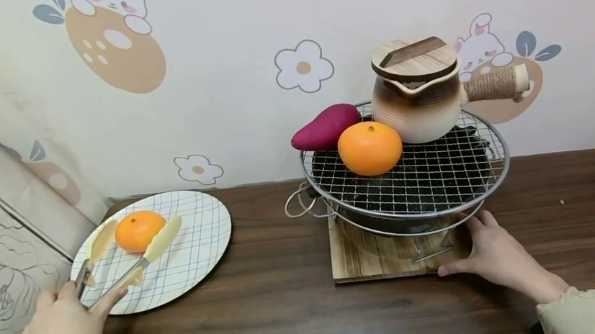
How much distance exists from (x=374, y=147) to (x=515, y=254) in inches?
8.56

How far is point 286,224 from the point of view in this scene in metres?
0.581

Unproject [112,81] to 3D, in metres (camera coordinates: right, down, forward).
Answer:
(-0.264, -0.137, 0.521)

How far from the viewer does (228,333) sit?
453 mm

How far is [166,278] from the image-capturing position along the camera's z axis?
0.531 meters

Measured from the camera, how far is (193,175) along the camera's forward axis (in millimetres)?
659

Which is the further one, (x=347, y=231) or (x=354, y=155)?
(x=347, y=231)

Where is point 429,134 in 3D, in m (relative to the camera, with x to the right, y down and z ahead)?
(0.166, -0.046, 0.408)

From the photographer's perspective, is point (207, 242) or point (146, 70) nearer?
point (146, 70)

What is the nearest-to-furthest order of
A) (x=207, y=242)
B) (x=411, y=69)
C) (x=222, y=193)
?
1. (x=411, y=69)
2. (x=207, y=242)
3. (x=222, y=193)

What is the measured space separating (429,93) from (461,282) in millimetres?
287

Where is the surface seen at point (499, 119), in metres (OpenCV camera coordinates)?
(0.345, -0.090, 0.540)

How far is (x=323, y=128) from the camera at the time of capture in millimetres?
422

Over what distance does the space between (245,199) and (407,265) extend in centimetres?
32.4

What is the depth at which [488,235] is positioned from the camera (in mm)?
404

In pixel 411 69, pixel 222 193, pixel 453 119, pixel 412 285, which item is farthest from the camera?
pixel 222 193

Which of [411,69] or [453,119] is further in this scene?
[453,119]

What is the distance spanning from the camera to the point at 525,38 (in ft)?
1.467

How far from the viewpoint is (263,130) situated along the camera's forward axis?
63.2cm

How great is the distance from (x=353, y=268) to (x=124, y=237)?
0.349 metres

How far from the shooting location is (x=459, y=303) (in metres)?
0.420

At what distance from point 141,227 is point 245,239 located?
0.159 m

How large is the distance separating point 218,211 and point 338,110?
31.8 cm
